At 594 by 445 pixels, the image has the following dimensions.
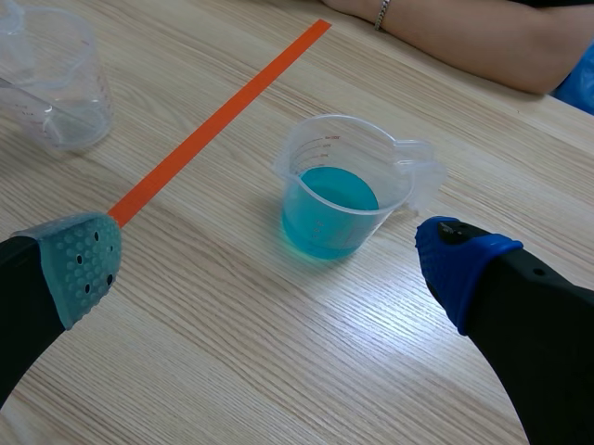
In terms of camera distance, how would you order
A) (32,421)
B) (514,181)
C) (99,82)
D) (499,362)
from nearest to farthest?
(499,362), (32,421), (99,82), (514,181)

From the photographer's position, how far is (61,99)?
275 mm

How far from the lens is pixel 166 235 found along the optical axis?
0.999ft

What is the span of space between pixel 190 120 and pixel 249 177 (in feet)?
0.30

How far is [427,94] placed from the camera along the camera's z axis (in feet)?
1.43

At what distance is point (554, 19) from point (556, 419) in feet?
1.59

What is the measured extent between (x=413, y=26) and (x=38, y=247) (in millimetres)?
492

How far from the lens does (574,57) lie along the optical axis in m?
0.41

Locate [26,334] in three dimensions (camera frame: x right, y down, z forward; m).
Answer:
(-0.061, 0.025, 0.079)

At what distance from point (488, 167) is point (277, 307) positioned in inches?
10.92

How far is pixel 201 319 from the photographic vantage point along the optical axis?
0.903 feet

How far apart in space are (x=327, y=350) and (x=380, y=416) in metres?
0.06

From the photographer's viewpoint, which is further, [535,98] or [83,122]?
[535,98]

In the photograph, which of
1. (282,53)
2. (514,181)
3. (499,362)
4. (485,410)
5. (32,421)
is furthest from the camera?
(282,53)

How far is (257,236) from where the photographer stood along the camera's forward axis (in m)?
0.32

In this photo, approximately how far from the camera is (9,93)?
10.14 inches

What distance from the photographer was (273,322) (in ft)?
0.92

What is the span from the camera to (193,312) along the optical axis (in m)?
0.28

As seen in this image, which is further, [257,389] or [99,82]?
[99,82]

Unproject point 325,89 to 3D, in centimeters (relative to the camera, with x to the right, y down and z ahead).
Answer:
(2.6, -15.1, 41.7)

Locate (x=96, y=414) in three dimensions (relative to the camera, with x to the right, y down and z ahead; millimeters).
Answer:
(-136, 129, 237)

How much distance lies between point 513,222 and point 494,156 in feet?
0.28

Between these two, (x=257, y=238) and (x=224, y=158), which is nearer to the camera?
(x=257, y=238)
